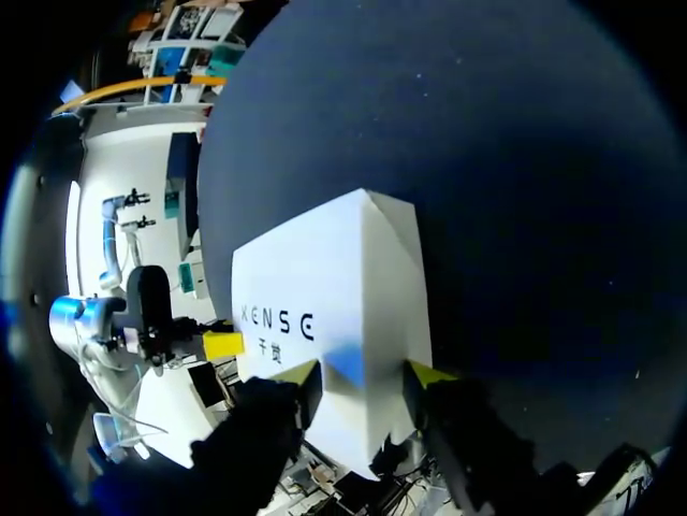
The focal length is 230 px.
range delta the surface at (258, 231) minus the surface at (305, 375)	17cm.
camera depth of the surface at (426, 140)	11cm.
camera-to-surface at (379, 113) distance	12cm.
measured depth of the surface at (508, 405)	10cm.
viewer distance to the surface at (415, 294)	12cm.
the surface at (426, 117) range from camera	10cm.
